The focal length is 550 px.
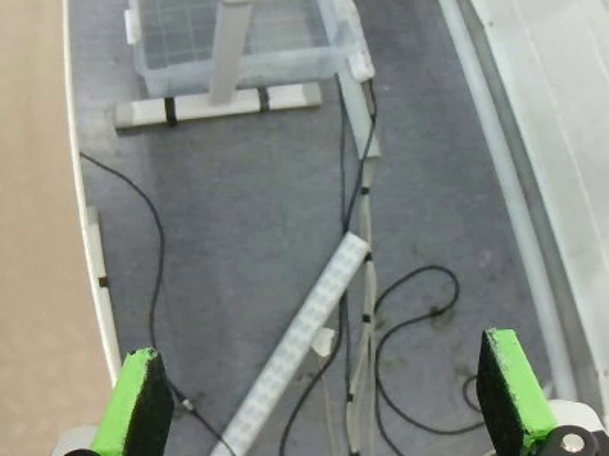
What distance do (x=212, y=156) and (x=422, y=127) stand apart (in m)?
0.540

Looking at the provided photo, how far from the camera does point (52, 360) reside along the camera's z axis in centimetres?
30.3

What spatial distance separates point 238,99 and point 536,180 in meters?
0.792

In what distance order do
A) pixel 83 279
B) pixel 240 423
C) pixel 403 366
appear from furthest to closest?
pixel 403 366, pixel 240 423, pixel 83 279

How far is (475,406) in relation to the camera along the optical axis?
123.7 cm

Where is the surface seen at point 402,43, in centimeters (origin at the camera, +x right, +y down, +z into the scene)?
(26.5, -51.1, 146.1)

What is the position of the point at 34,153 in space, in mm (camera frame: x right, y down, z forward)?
(-177, -47, 332)

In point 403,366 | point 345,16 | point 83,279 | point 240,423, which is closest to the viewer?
point 83,279

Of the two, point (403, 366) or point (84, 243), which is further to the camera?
point (403, 366)

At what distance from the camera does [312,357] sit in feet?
3.899

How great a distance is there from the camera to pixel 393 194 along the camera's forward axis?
1330 mm

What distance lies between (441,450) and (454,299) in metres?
0.364

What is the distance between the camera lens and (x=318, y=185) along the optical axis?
1.302 metres

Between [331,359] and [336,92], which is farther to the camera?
[336,92]

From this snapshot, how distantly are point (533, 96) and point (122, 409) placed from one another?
55.65 inches

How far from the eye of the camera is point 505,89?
142.0cm

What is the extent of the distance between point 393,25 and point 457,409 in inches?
40.74

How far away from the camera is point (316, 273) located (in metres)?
1.245

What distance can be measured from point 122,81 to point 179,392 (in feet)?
2.438

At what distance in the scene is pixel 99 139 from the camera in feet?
4.050

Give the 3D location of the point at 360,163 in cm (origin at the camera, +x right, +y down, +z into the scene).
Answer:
(13.6, -15.6, 133.7)

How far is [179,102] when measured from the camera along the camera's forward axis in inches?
50.04

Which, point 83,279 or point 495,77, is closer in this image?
point 83,279
